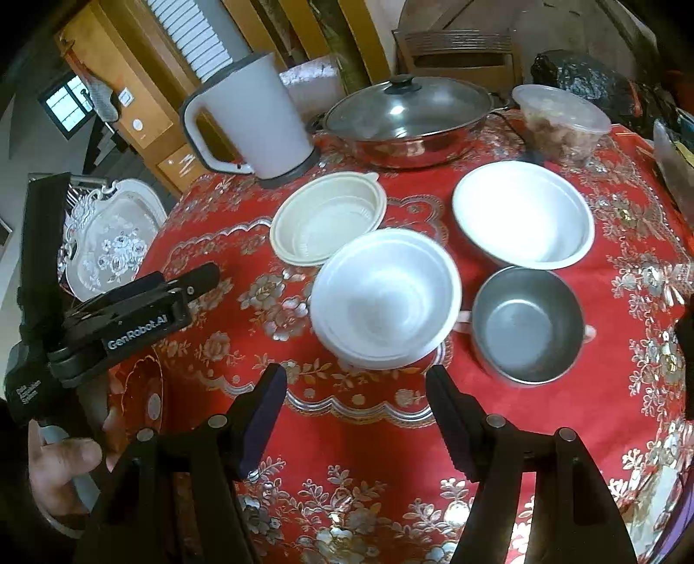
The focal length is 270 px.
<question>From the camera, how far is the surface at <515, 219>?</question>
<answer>~25.8 centimeters.</answer>
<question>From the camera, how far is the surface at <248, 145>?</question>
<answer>~37.9 centimeters.</answer>
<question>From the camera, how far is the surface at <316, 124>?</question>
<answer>~38.7 centimeters.</answer>
